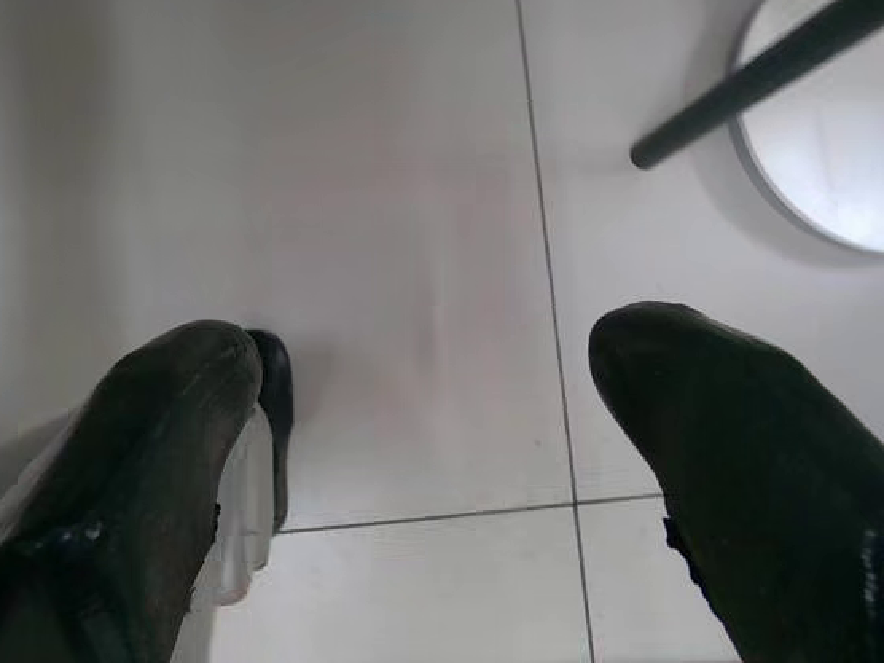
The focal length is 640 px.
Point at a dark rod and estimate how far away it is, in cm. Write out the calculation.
Pixel: (757, 66)
Endpoints: (753, 57), (776, 91)
Span in pixels = sqrt((776 - 753)**2 + (91 - 57)**2) = 41 px
True span ~ 2.6 cm
Depth = focal length * true span / span in pixels = 640 * 2.6 / 41 = 40.6 cm
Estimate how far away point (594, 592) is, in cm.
58.7
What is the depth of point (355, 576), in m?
0.584
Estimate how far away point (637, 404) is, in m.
0.092
